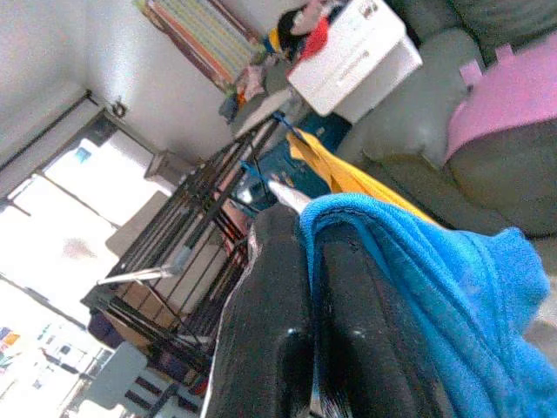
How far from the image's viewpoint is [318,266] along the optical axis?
0.249 ft

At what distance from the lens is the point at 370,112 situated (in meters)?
1.12

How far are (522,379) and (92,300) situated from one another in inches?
43.66

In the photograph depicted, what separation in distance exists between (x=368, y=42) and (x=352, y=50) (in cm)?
4.7

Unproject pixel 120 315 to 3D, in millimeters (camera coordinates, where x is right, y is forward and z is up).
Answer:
(-503, 1103, -334)

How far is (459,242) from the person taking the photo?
0.311ft

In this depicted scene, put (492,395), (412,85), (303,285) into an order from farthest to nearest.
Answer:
(412,85), (492,395), (303,285)

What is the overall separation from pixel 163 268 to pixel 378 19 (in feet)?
2.80

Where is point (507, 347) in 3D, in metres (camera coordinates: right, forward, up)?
(0.057, 0.090, -0.035)

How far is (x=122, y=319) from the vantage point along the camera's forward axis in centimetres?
111.8

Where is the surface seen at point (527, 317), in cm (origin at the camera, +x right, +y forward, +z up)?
(6.6, 9.5, -2.9)

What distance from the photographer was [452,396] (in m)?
0.09

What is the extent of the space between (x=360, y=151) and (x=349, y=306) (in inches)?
41.02

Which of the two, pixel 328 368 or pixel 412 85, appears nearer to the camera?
pixel 328 368

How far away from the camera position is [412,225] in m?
0.09

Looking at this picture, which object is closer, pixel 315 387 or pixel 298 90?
pixel 315 387

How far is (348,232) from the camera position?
0.08 m

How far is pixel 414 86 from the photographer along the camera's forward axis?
101.4 centimetres

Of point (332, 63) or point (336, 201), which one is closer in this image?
point (336, 201)

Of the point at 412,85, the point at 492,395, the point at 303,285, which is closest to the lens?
the point at 303,285

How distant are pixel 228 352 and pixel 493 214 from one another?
108.1cm

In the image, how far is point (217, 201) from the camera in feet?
2.22

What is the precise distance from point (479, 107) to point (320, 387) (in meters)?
1.02
